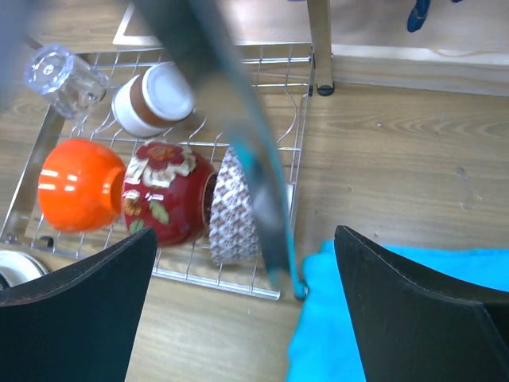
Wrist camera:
Q: Along the approach axis, how far is the orange bowl at x=82, y=174 ahead of the jaws in millimeters? Format: JSON
A: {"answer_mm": 138}
Q: How big is the sideways gap from the hand to the teal cloth at x=322, y=352, and which way in millimeters? Format: JSON Use signs: + is right.
A: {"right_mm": 67}
Q: In the left-right direction, how far is the cup at x=156, y=99 from the fingers in millimeters? Format: JSON Positive means right.
A: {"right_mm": -103}
Q: Should you shift left or right to be lined up with the orange bowl at x=82, y=174? Format: JSON
A: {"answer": "left"}
